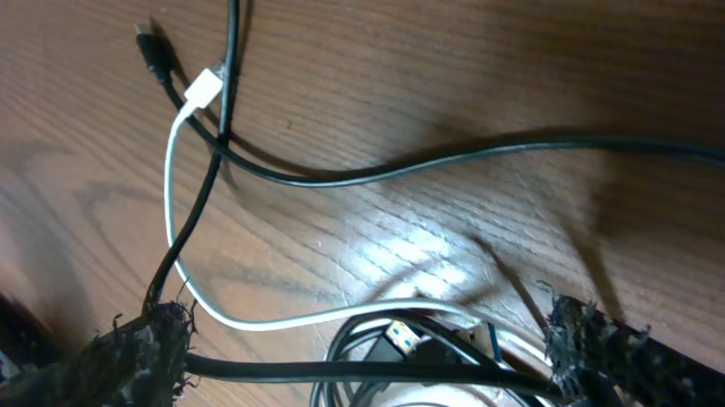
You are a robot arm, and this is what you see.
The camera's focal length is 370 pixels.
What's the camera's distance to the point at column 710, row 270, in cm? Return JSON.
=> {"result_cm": 10.4}
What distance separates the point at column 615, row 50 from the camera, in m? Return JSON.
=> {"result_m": 0.102}
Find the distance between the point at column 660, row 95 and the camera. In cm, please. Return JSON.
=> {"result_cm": 10.0}
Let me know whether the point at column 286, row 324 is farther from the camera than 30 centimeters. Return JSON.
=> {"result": false}
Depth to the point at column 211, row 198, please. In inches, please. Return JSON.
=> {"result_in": 7.5}
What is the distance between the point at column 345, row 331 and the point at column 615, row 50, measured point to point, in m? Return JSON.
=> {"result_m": 0.143}
